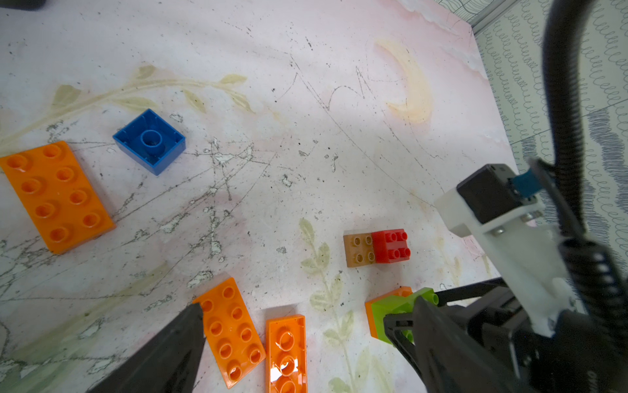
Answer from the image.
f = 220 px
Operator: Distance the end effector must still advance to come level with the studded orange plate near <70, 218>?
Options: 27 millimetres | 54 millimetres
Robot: 54 millimetres
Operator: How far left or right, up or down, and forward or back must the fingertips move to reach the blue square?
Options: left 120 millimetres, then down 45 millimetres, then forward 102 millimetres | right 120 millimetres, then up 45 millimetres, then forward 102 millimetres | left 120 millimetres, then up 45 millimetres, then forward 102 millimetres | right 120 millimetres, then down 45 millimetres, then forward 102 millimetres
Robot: left 120 millimetres, then up 45 millimetres, then forward 102 millimetres
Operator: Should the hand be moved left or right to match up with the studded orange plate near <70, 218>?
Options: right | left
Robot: left
